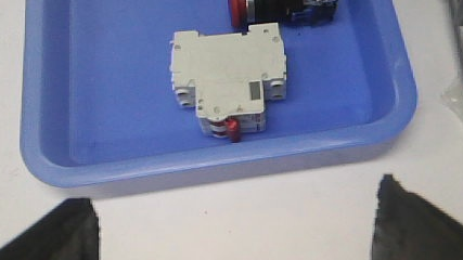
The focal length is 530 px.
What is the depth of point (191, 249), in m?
0.34
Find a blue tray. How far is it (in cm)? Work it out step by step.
Pixel: (102, 118)
Edge pixels: (26, 28), (398, 28)
Span in pixels = 398 - 26 = 372 px
Real span ~ 26.3 cm
Distance from the camera = focal length * real span / span in pixels = 530 * 26.3 / 372 = 37.5 cm
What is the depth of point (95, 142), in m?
0.38
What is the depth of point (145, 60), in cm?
39.9
